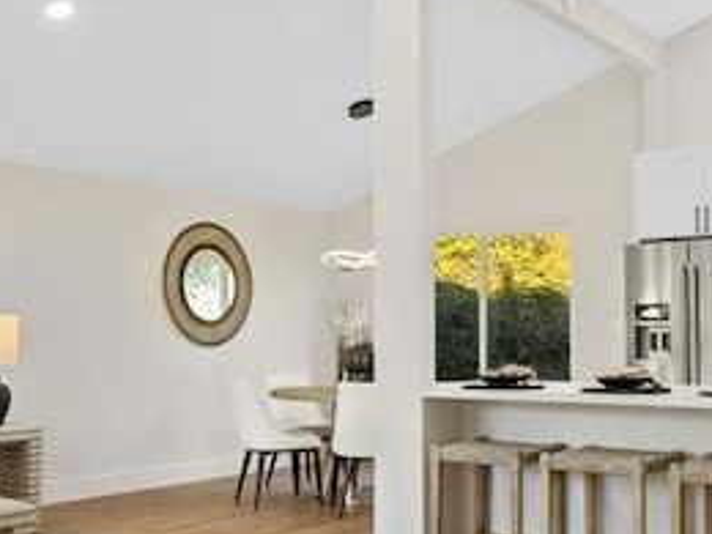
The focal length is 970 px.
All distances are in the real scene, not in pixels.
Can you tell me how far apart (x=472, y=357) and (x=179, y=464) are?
265 cm

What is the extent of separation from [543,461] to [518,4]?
3071 millimetres

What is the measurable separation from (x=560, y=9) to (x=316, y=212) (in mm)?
3534

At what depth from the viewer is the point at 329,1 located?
5774mm

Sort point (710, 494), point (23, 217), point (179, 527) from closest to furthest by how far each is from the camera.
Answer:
point (710, 494) < point (179, 527) < point (23, 217)

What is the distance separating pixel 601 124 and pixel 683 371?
2.18m

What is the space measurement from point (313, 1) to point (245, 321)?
10.9 ft

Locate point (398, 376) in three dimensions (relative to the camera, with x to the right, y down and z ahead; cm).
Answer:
(20, 53, 459)

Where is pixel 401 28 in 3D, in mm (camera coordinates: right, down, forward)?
(214, -1122, 4798)

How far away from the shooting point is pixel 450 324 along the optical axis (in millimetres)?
8494

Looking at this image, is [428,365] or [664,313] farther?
[664,313]

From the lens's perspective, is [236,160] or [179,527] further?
[236,160]

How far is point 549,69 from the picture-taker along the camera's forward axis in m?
7.43

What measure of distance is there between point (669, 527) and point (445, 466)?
1097 mm

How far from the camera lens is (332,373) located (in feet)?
30.0

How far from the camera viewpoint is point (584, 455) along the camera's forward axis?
394 cm

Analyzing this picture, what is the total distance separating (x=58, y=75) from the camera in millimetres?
5902

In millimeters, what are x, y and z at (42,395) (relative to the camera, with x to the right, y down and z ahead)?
(-2185, 902, 6660)

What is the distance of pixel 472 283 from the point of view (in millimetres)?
8421

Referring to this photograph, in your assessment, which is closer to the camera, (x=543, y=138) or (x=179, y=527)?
(x=179, y=527)

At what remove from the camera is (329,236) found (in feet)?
30.4

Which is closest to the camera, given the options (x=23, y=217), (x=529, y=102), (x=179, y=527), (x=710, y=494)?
(x=710, y=494)

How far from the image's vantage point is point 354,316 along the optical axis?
9.08 meters
